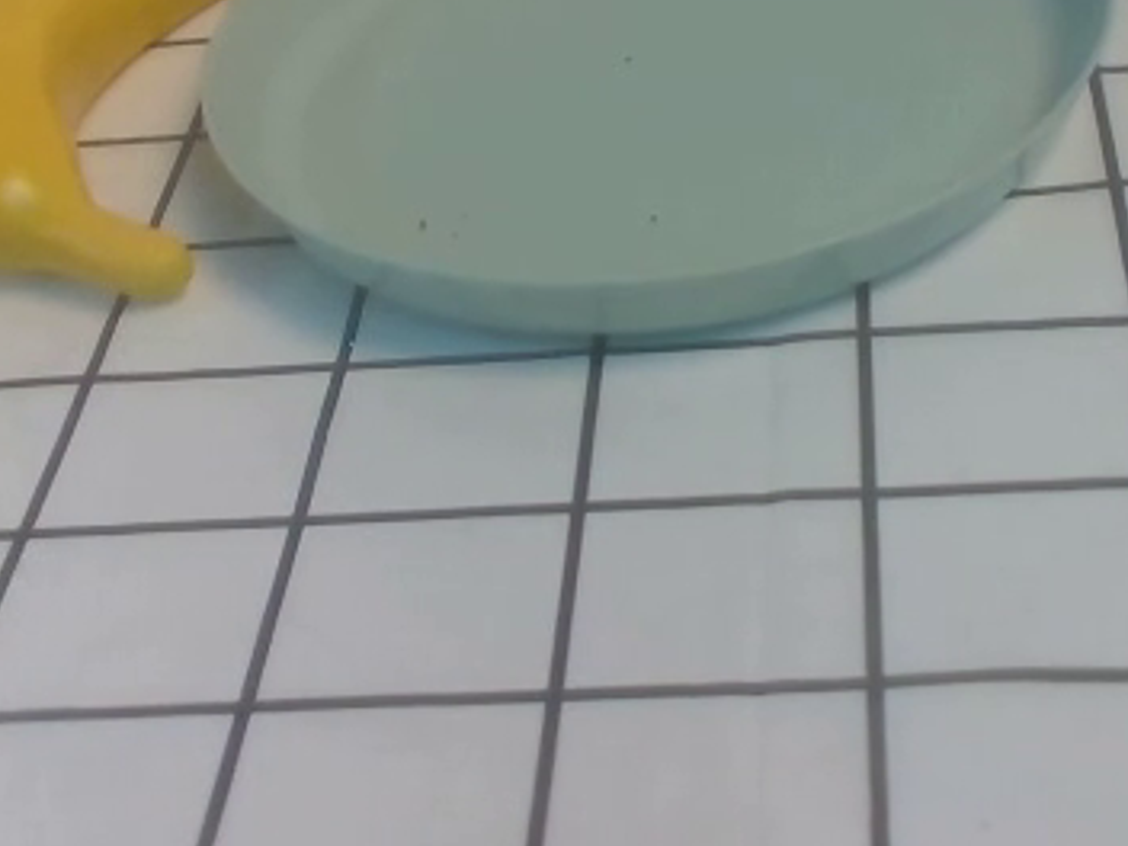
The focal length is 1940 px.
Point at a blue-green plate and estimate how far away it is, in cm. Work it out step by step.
Location: (677, 62)
Opposite edges: (210, 130), (1111, 2)
Size in the image = sqrt((1111 - 210)**2 + (130 - 2)**2) = 910 px
Real size ~ 18.1 cm
Depth = focal length * real size / size in the image = 1940 * 18.1 / 910 = 38.6 cm
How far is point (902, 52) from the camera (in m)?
0.401
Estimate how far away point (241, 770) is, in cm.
28.9
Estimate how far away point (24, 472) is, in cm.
34.5
